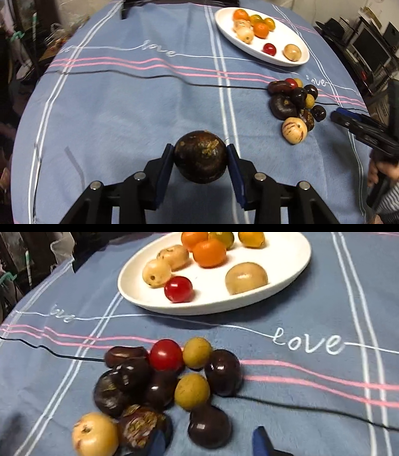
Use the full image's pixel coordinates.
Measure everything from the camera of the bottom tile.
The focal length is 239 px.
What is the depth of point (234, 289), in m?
0.231
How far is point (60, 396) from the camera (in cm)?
23.2
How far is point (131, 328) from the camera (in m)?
0.268
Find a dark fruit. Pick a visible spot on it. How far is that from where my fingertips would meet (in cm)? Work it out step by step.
Where the fingertips would meet: at (211, 438), depth ≈ 12.9 cm
Dark fruit: at (210, 426), depth ≈ 15.1 cm
Ahead = object depth - fingertip depth = 15.1 - 12.9 = 2.2 cm
Right of the fingertips ≈ 0.0 cm
Down from the fingertips ≈ -0.2 cm
Straight-line distance = √(ahead² + right² + down²) = √(2.2² + 0.0² + (-0.2)²) = 2.2 cm
